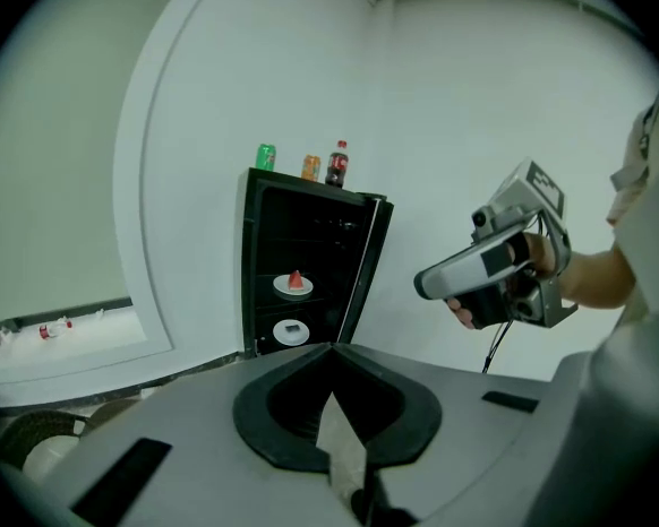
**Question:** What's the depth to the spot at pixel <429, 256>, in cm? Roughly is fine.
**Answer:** Roughly 72 cm from the viewpoint.

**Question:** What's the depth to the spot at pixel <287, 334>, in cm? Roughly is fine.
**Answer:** Roughly 66 cm from the viewpoint.

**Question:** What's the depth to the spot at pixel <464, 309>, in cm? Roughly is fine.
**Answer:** Roughly 14 cm from the viewpoint.

